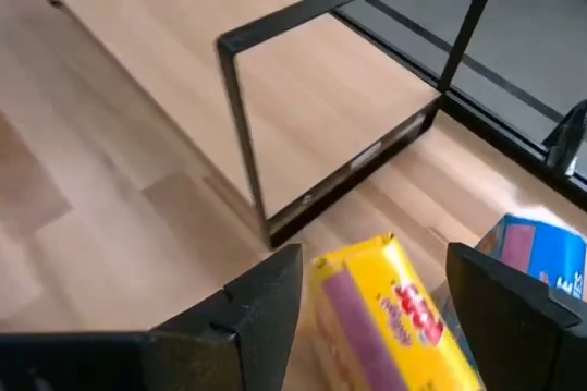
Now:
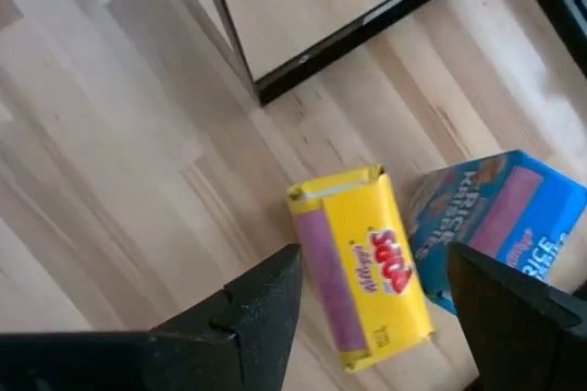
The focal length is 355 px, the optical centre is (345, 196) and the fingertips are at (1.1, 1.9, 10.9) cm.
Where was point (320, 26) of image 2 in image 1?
[318, 171]
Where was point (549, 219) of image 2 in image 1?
[556, 260]
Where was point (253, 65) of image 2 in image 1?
[265, 208]
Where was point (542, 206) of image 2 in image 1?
[545, 249]
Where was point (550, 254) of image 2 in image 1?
[574, 293]
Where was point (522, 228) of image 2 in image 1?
[535, 270]
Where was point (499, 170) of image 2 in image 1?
[496, 238]
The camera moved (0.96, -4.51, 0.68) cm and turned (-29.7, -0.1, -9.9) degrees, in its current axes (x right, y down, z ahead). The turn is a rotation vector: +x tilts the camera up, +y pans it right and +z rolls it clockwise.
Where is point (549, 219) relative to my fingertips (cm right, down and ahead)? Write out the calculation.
Match in image 1: (556, 260)
Lens distortion: small
With the camera's turn undone = (556, 260) rotated by (29.7, 0.1, 9.9) degrees = (562, 109)
Disparity in y = 109 - 219 = -110 px
Pixels from centre = 109 - 196 = -87 px
Depth = (focal length * move down - pixels from centre * move ahead) / disparity = (355 * (-4.51) - (-87) * 0.68) / (-110) = (-1601.05 - (-59.16)) / (-110) = -1541.89 / (-110) = 14.0 cm
Right of the camera = (x - centre x) * depth / focal length = (549 - 345) * 14.0 / 355 = 8.0 cm
Down from the camera = (y - centre y) * depth / focal length = (219 - 196) * 14.0 / 355 = 0.9 cm
Offset = (right, down, depth) - fingertips = (8.0, 0.9, 14.0) - (1.1, 1.9, 10.9) = (6.9, -1.0, 3.1) cm
If I closed now, would that point be between the fingertips? no
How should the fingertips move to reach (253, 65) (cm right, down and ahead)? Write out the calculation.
Match in image 1: (265, 208)
Lens distortion: small
With the camera's turn undone = (265, 208) rotated by (29.7, 0.1, 9.9) degrees = (271, -7)
Disparity in y = -7 - 65 = -72 px
Pixels from centre = -7 - 196 = -203 px
Depth = (focal length * move down - pixels from centre * move ahead) / disparity = (355 * (-4.51) - (-203) * 0.68) / (-72) = (-1601.05 - (-138.04)) / (-72) = -1463.01 / (-72) = 20.3 cm
Right of the camera = (x - centre x) * depth / focal length = (253 - 345) * 20.3 / 355 = -5.3 cm
Down from the camera = (y - centre y) * depth / focal length = (65 - 196) * 20.3 / 355 = -7.5 cm
Offset = (right, down, depth) - fingertips = (-5.3, -7.5, 20.3) - (1.1, 1.9, 10.9) = (-6.4, -9.4, 9.4) cm
If I closed now, would that point be between the fingertips? no
